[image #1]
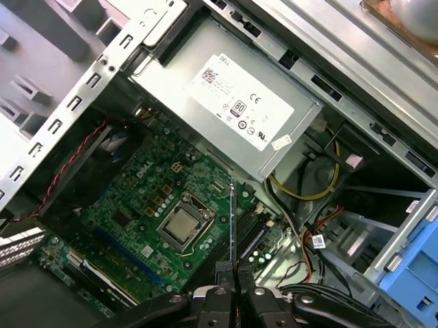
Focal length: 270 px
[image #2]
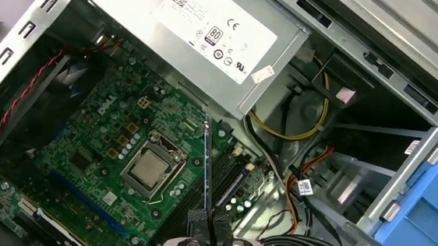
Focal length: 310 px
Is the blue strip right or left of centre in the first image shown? left
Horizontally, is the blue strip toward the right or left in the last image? left
